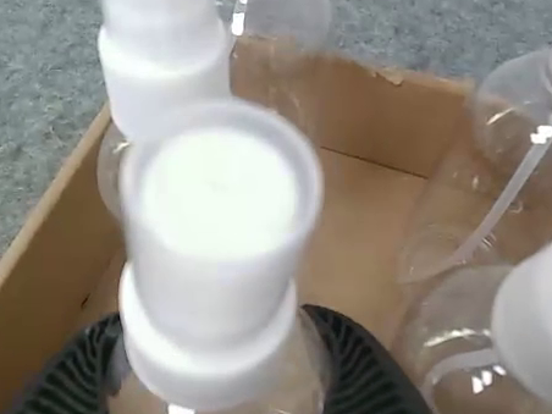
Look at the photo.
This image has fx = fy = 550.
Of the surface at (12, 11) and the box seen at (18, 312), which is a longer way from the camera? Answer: surface at (12, 11)
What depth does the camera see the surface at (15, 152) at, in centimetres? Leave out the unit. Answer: 29.2
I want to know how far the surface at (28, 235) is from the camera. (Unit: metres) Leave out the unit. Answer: 0.189
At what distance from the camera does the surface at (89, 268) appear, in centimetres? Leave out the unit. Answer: 23.1
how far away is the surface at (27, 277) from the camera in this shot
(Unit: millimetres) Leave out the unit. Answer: 190
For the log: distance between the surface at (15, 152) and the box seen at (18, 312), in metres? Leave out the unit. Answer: 0.132
